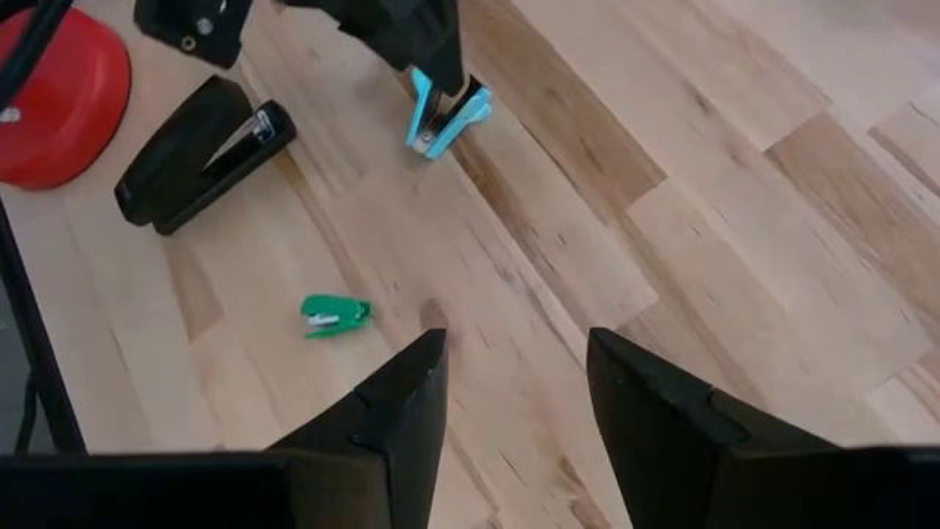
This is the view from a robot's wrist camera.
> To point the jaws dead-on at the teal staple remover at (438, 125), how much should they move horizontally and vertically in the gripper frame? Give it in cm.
You'd move 3.5 centimetres to the left and 3.3 centimetres up.
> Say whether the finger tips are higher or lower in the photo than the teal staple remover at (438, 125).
The finger tips are lower in the photo.
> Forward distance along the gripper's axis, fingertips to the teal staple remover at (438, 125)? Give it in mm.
206 millimetres or so.
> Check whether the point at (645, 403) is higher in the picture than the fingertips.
No.
